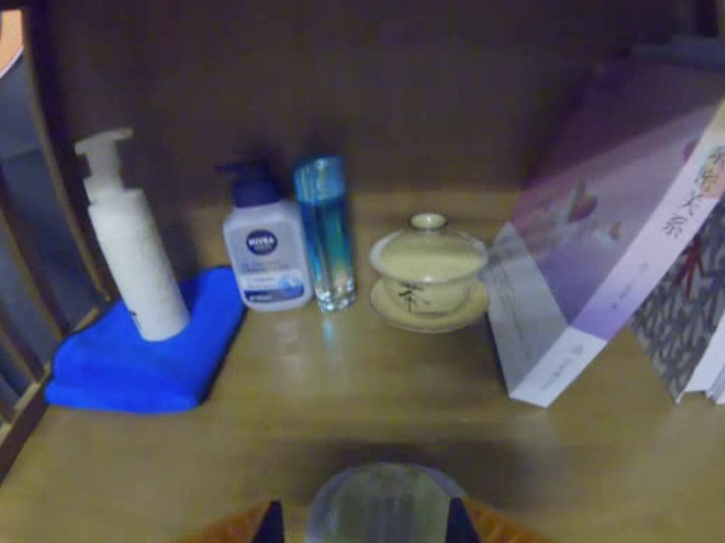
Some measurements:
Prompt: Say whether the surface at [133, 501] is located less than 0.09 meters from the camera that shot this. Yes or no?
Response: No.

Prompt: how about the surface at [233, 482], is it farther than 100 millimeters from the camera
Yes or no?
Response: Yes.

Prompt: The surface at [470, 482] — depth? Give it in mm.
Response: 198 millimeters.

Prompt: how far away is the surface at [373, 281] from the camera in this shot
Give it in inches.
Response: 14.2 inches.

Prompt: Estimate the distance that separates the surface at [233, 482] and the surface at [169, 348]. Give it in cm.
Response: 12.9 centimeters.

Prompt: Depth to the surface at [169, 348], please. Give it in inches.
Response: 11.6 inches.

